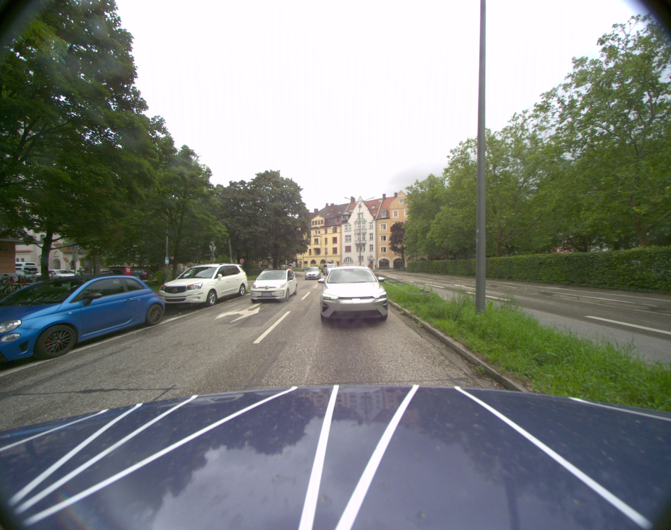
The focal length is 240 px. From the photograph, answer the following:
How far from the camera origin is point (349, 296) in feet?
19.2

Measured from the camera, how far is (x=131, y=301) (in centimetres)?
599

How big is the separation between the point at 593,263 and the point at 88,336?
1994cm

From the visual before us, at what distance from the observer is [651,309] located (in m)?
7.84

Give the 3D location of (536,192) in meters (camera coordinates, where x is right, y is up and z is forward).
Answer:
(17.38, 6.52, 20.50)

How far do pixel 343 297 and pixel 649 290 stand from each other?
1417 centimetres

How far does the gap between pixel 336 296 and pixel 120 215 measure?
9.95m

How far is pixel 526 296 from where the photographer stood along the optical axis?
12.0 meters

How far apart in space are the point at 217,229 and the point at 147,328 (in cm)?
1205

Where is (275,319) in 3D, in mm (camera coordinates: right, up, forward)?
(-1968, -1666, 7531)

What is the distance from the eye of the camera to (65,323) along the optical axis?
447cm

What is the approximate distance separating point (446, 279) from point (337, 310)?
20.1 metres

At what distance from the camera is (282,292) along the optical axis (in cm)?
1015

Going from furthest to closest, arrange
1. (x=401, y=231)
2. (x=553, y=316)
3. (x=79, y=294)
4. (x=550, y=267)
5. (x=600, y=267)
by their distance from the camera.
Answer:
(x=401, y=231) > (x=550, y=267) > (x=600, y=267) > (x=553, y=316) > (x=79, y=294)

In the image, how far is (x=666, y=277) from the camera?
9.77 metres

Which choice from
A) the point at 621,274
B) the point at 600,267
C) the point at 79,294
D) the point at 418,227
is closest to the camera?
the point at 79,294

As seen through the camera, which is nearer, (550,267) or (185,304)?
(185,304)

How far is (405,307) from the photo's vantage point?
803cm

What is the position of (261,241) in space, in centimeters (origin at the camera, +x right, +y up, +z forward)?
(-1001, 344, 3124)

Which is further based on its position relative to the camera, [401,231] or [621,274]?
[401,231]

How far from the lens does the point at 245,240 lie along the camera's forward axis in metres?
31.0

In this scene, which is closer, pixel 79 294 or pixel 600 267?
pixel 79 294

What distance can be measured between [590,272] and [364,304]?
14530 mm
